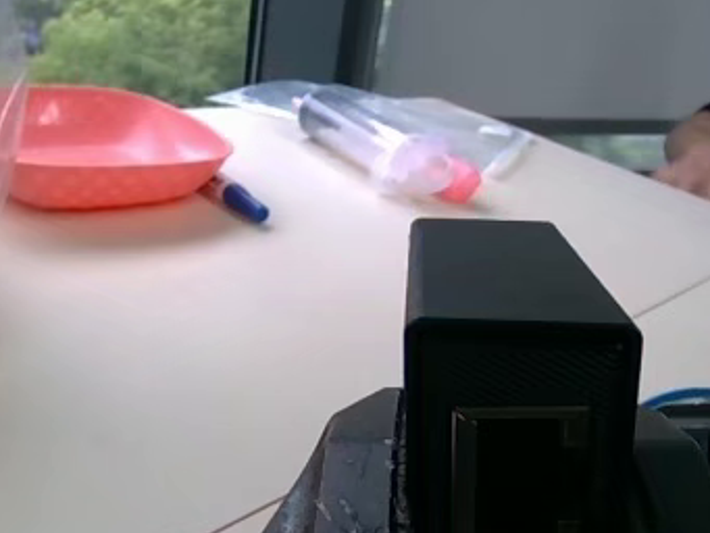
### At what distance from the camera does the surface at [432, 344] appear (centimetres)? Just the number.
6.9

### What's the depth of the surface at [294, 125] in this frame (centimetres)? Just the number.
62.9

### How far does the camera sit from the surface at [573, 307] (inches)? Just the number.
2.8

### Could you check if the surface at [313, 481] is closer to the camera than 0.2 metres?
yes

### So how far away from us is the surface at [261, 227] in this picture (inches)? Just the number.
18.0

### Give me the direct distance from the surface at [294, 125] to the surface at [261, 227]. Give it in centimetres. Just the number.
19.2

